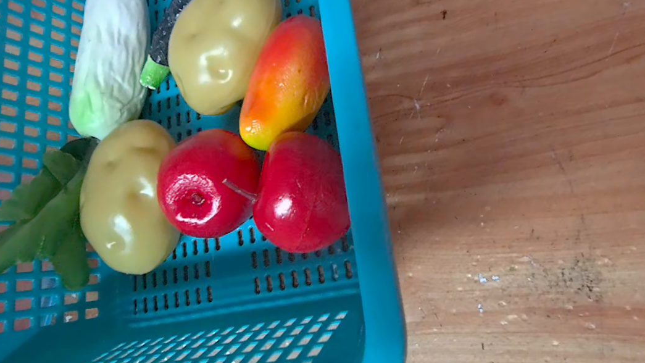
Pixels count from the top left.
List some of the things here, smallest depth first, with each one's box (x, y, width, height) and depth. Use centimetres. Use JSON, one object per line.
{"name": "red apple", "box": [254, 131, 96, 122], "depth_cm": 20.6}
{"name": "red apple", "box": [158, 130, 102, 108], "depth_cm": 22.9}
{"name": "red yellow mango", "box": [239, 15, 91, 136], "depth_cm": 23.4}
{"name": "yellow potato", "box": [80, 120, 100, 154], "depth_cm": 25.8}

